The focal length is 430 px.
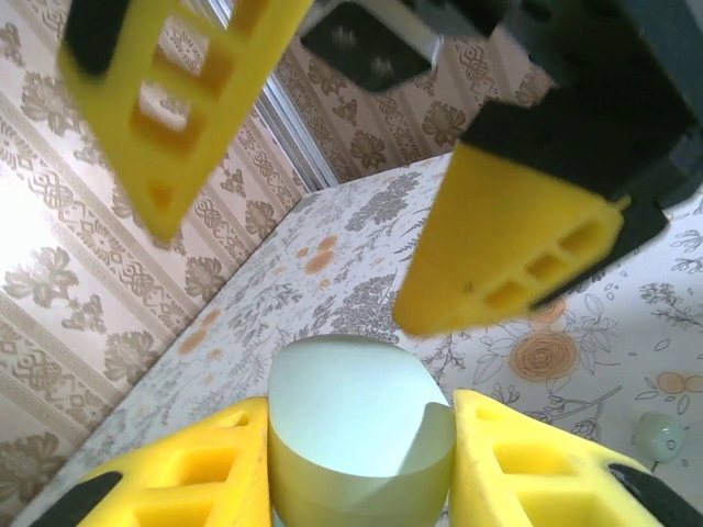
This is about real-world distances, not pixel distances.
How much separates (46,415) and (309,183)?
51.1 centimetres

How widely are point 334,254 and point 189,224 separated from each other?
0.749ft

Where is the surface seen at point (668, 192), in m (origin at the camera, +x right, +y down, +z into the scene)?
(0.068, -0.016, 0.093)

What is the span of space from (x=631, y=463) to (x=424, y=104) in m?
0.614

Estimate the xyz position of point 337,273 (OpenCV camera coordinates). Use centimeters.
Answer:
(-1.9, 1.1, 47.1)

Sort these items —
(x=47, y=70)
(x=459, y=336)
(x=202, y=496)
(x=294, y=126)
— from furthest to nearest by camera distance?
(x=294, y=126)
(x=47, y=70)
(x=459, y=336)
(x=202, y=496)

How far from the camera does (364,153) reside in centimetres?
72.2

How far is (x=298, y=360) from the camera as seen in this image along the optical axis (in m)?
0.092

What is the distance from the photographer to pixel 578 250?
10.3cm

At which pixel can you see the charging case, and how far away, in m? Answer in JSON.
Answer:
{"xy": [357, 424], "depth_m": 0.077}

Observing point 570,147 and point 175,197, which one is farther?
point 570,147

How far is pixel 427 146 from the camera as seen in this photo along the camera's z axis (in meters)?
0.660

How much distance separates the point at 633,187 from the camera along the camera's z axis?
0.091 meters

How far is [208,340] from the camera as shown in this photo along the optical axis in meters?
0.498

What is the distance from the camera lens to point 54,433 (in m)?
0.448

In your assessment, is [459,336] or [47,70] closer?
[459,336]

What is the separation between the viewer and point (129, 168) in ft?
0.229

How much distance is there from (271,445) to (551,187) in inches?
3.41
